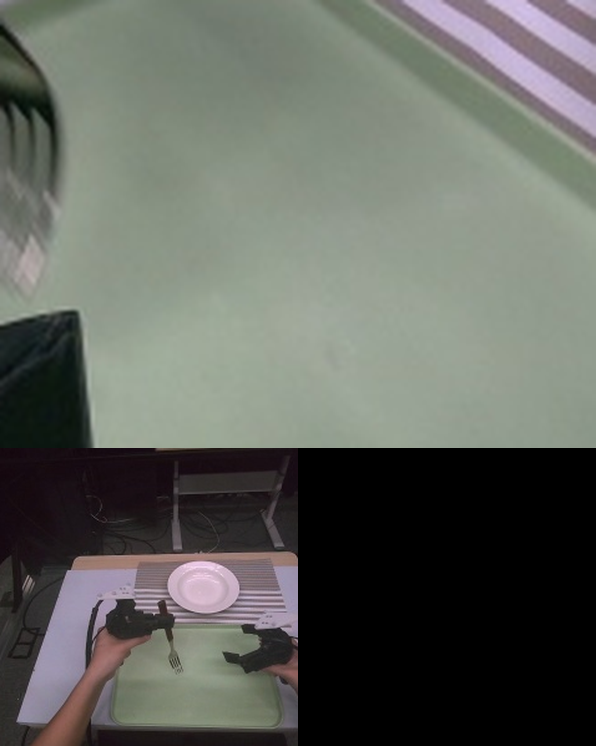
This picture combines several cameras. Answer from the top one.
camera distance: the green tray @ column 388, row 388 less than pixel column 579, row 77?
yes

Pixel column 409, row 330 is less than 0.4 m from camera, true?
yes

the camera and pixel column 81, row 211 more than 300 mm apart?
no

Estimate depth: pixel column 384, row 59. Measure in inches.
10.8 in

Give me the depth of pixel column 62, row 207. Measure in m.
0.254 m

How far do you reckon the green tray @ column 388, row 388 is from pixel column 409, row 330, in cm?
1.8 cm

